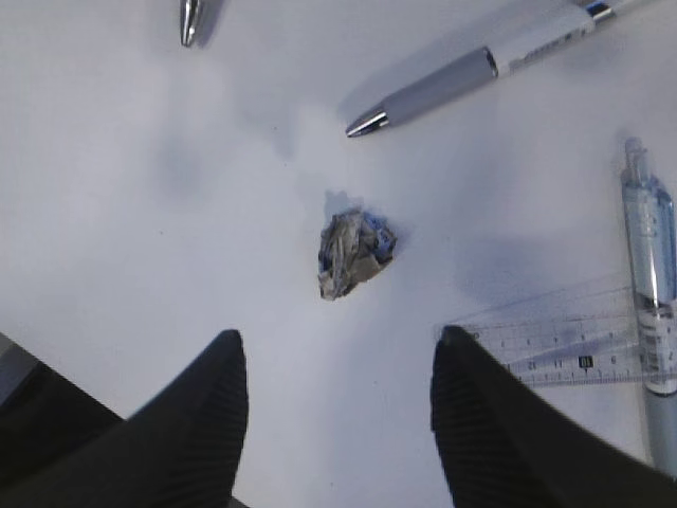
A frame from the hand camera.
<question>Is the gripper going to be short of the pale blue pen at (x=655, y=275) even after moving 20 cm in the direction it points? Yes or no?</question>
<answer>No</answer>
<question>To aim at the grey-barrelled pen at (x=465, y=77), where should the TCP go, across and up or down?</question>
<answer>4.7 cm to the right; 4.8 cm up</answer>
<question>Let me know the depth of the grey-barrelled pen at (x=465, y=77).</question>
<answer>18.0 cm</answer>
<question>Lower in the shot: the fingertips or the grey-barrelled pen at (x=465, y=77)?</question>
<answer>The fingertips</answer>
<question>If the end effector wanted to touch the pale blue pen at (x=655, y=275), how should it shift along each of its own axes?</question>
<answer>11.9 cm to the right; 2.1 cm down; 6.6 cm forward</answer>
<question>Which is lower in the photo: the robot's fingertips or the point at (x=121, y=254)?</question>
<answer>The robot's fingertips</answer>
